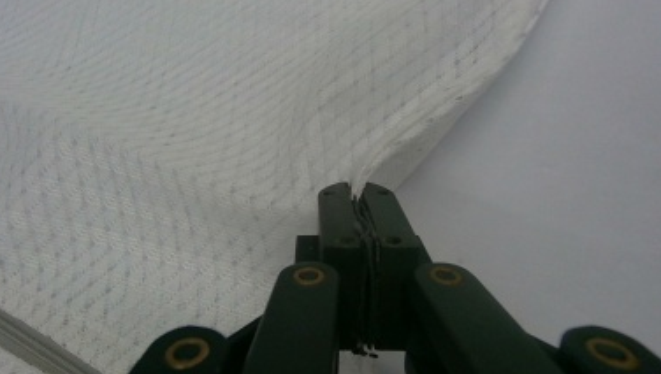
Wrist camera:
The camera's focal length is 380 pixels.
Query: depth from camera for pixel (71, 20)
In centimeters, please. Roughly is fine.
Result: Roughly 18 centimeters from the viewpoint.
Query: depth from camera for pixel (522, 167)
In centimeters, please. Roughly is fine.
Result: Roughly 14 centimeters from the viewpoint.
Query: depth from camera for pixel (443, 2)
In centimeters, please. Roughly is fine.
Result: Roughly 13 centimeters from the viewpoint.
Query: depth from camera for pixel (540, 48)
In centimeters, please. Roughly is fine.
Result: Roughly 15 centimeters from the viewpoint.
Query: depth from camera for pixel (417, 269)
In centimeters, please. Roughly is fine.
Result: Roughly 7 centimeters from the viewpoint.
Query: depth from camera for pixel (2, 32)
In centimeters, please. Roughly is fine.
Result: Roughly 19 centimeters from the viewpoint.
